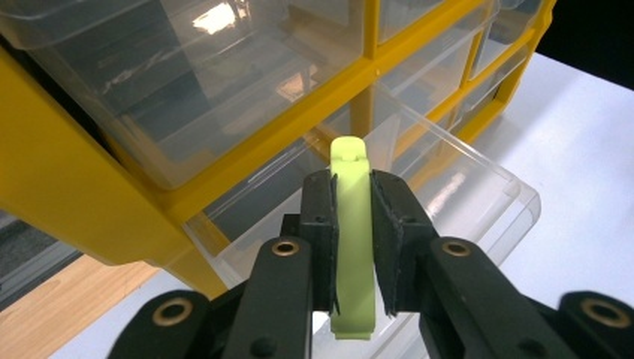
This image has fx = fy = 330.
**From where the camera stands, is pixel column 450, row 283 or the wooden board at column 66, row 331 closer?**
Should be pixel column 450, row 283.

**Give me the depth of pixel column 190, row 332. [m]**
Depth: 0.053 meters.

**Is pixel column 93, row 39 at a shallower depth than pixel column 455, row 156? (Y/N)**
Y

**Kindly provide the distance between pixel column 33, row 250 and the wooden board at column 66, row 331. [m]**
They're about 1.045 meters apart.

